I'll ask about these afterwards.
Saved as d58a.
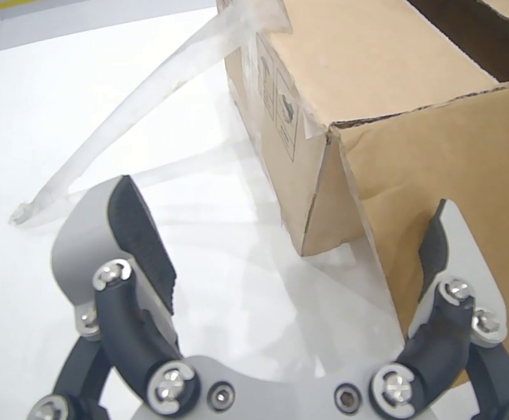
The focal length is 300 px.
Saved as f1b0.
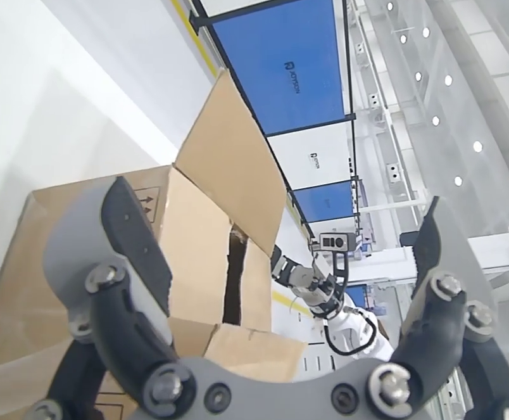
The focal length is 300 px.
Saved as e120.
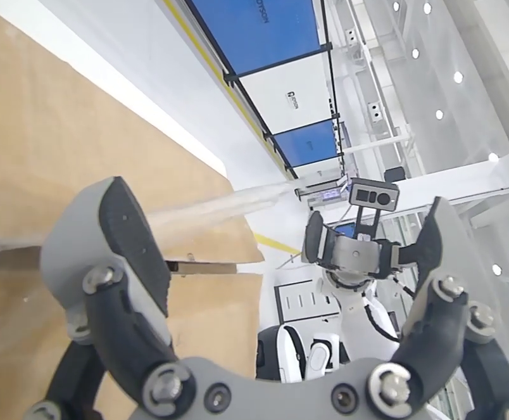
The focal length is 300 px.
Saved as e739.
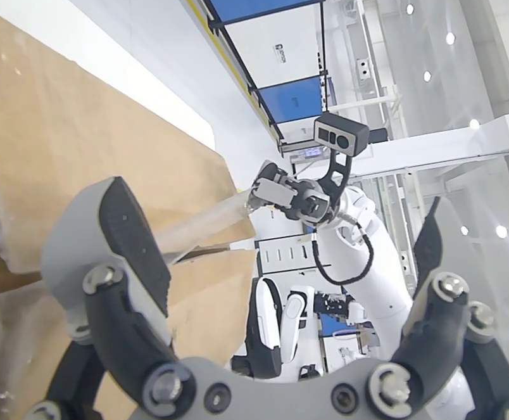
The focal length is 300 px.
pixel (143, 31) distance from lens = 1835 mm
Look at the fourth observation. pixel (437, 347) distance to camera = 65 mm
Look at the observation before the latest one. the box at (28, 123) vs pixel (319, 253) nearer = The box at (28, 123)
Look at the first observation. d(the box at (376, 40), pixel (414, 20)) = 39 mm
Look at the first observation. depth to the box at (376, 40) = 163 mm
